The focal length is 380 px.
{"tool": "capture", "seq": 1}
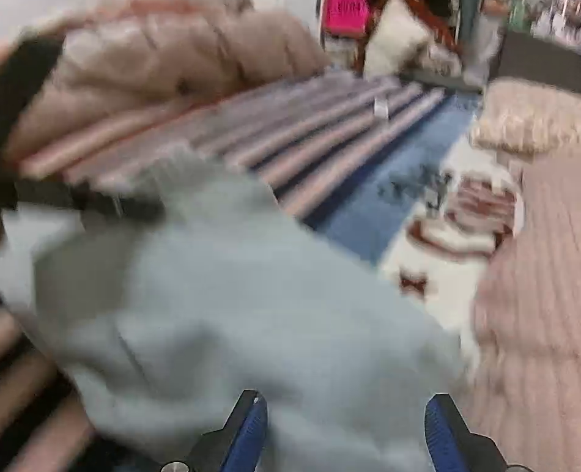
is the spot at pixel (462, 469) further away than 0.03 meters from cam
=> yes
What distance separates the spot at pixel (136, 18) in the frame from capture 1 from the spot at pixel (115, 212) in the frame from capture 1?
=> 0.754 meters
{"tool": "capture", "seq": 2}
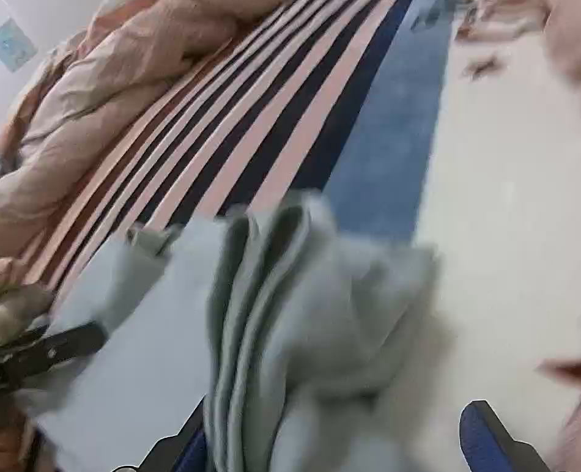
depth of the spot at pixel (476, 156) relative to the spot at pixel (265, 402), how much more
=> 0.094 meters
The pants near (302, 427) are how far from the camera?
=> 0.099 meters
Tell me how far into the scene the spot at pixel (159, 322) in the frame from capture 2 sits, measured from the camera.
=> 0.207 meters
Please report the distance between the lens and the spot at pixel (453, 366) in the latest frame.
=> 0.126 meters
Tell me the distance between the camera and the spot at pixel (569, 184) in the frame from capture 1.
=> 0.329 meters
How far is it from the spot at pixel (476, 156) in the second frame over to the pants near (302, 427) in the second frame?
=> 0.171 meters
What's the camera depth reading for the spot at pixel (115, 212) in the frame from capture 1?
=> 0.221 meters
